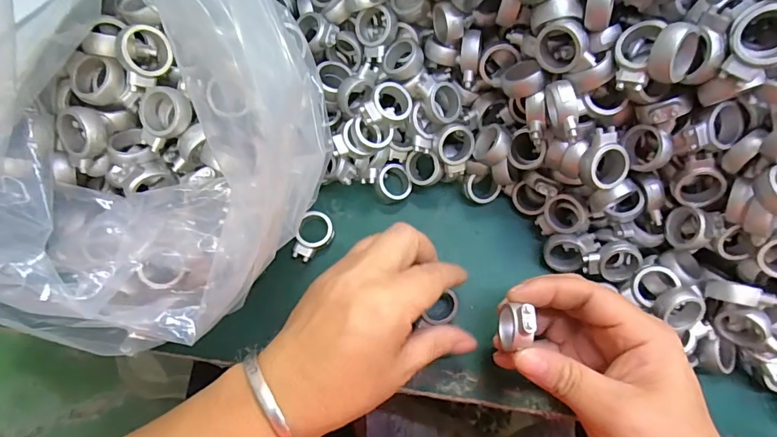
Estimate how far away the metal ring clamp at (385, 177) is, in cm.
31.5
